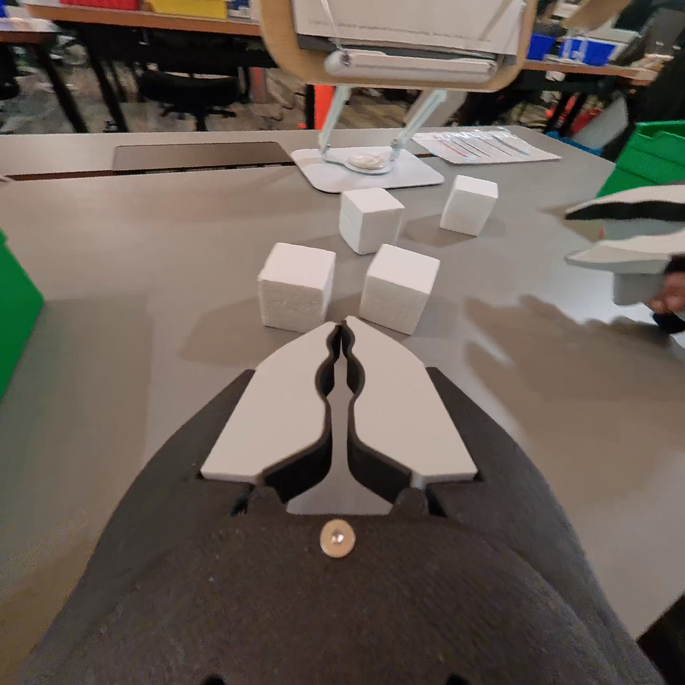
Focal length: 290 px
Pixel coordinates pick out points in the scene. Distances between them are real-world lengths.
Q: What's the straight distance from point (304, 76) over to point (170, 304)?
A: 28 cm
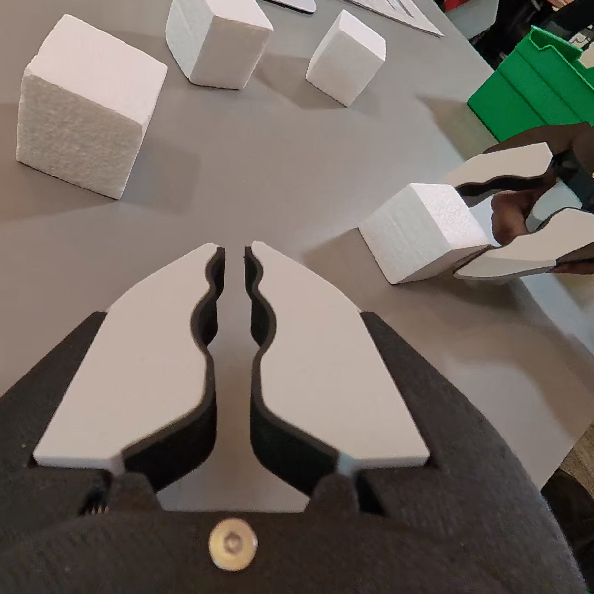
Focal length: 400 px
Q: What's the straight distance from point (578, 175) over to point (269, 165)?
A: 21 cm
